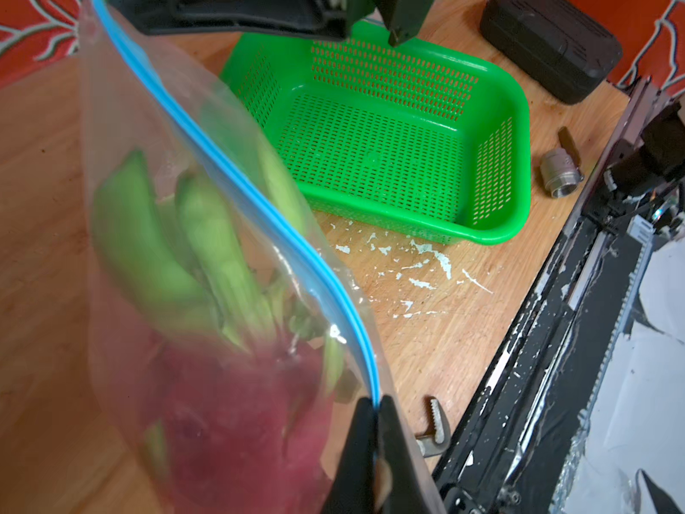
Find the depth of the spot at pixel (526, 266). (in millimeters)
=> From where the picture was taken, the spot at pixel (526, 266) is about 387 mm away.
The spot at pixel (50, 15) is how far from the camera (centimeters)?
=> Looking through the camera, the spot at pixel (50, 15) is about 43.8 cm away.
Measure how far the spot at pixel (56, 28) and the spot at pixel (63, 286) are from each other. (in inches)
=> Taking depth into account, the spot at pixel (56, 28) and the spot at pixel (63, 286) are 14.4 in apart.
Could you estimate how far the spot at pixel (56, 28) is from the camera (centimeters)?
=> The z-distance from the camera to the spot at pixel (56, 28) is 44.9 cm.
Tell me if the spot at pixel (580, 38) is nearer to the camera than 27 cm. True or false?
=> false
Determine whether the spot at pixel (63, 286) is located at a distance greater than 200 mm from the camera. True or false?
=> true
